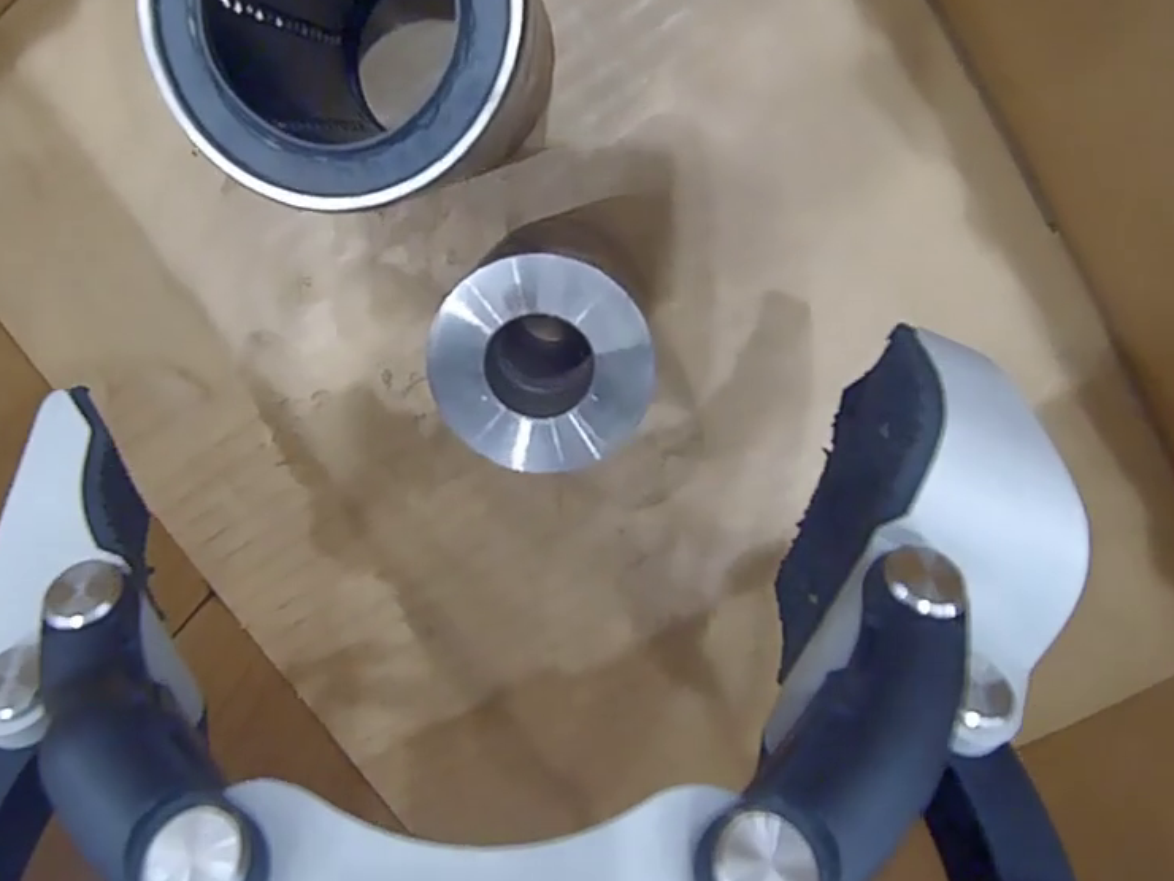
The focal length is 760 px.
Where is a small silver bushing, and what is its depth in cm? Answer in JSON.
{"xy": [541, 367], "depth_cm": 13.0}
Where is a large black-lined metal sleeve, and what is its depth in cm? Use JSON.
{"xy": [337, 0], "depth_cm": 13.8}
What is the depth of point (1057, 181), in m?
0.139
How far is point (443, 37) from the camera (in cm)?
15.8
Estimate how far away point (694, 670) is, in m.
0.190
